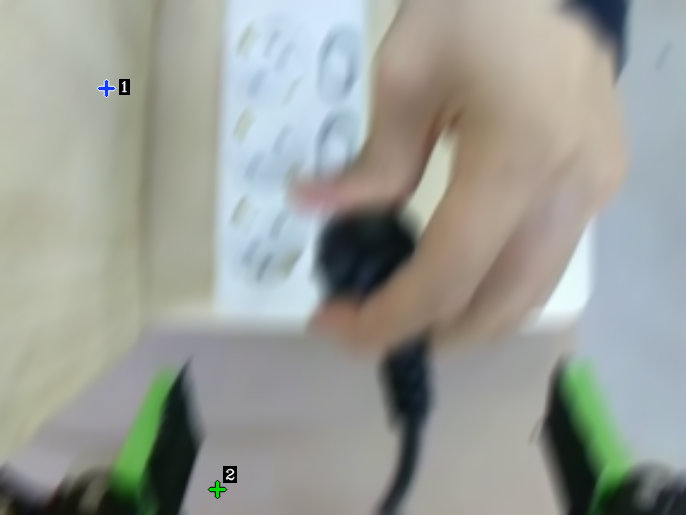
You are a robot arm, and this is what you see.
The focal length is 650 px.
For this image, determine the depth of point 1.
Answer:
24.1 centimetres
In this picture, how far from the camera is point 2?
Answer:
39.3 centimetres
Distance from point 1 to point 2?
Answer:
26.3 centimetres
